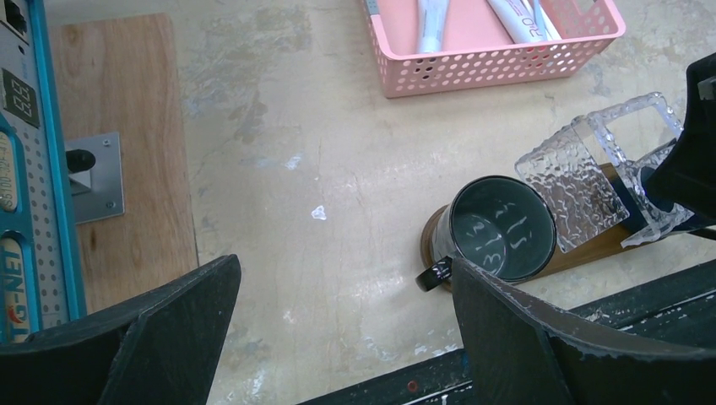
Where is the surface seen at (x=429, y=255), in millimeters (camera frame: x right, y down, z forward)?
(69, 53, 375)

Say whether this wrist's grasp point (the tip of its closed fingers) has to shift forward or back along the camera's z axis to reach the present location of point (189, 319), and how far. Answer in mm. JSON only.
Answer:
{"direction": "back", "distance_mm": 44}

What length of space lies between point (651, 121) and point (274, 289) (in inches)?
20.82

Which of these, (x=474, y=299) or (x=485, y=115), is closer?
(x=474, y=299)

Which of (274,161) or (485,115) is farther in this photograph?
(485,115)

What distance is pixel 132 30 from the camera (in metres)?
0.46

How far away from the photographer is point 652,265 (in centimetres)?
41.6

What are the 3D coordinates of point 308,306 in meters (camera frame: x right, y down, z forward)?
(-0.056, 0.106, 0.376)

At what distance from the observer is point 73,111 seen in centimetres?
41.4

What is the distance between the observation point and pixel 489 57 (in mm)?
415

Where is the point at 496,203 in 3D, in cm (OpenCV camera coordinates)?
(12.4, 0.0, 33.7)

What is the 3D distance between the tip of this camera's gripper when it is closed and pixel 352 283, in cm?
24.5

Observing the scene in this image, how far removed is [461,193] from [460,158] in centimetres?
15.3

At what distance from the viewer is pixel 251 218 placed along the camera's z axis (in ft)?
1.32

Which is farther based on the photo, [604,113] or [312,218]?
[312,218]

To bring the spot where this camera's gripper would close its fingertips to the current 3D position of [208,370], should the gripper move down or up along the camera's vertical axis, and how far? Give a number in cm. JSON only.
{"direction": "down", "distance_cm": 3.0}

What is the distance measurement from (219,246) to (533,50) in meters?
0.41

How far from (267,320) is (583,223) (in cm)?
30.7

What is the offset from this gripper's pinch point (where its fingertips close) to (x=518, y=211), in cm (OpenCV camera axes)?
(14.7, -1.8, 17.8)

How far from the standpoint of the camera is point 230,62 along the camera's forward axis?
1.529 feet

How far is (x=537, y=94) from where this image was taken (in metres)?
0.48

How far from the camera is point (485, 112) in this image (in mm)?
468

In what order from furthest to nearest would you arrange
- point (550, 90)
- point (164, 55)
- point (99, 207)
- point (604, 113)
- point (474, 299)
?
point (550, 90), point (164, 55), point (99, 207), point (604, 113), point (474, 299)

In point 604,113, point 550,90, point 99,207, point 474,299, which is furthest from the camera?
point 550,90

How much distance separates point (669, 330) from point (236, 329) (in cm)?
46.0

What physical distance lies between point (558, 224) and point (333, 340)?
0.24 metres

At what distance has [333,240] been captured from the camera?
0.40 meters
